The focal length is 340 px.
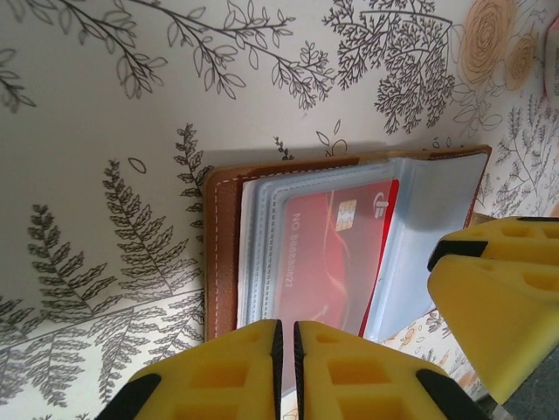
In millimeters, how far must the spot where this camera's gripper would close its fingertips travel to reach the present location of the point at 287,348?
4

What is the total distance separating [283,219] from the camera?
102 mm

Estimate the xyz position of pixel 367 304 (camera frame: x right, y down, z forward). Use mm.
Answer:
(38, 42, 151)

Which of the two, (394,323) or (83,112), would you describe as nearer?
(83,112)

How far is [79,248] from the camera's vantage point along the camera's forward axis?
3.24 inches

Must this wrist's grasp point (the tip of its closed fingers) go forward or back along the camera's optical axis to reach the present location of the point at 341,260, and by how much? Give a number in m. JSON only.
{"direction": "forward", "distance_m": 0.032}

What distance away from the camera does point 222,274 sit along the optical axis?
102 millimetres

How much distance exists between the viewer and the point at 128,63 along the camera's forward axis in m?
0.073

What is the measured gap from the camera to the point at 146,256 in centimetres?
9.3

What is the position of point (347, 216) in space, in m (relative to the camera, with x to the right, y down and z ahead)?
(0.022, 0.002, 0.118)

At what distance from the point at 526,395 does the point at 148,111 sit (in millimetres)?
124

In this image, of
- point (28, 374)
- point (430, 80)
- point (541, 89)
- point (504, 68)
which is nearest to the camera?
point (28, 374)

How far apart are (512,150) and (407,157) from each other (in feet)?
0.383

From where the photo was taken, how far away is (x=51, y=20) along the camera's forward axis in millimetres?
63

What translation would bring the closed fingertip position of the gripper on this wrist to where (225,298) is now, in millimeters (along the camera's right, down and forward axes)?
(-20, -7, 13)

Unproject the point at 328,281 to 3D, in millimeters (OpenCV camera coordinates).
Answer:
(17, 26, 125)

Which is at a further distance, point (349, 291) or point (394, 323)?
point (394, 323)

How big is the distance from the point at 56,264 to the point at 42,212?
0.014 m

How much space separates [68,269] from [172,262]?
2.6 cm

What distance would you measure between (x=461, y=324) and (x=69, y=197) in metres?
0.115

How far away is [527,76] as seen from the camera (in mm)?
182

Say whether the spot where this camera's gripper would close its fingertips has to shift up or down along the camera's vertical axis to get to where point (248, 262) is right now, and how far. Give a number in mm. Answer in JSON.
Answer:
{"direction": "up", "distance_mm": 19}

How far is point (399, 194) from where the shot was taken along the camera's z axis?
13.4 centimetres

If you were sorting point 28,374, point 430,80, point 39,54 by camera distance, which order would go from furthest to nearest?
point 430,80 → point 28,374 → point 39,54

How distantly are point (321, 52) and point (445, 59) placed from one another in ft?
0.217

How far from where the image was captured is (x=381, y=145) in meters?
0.133
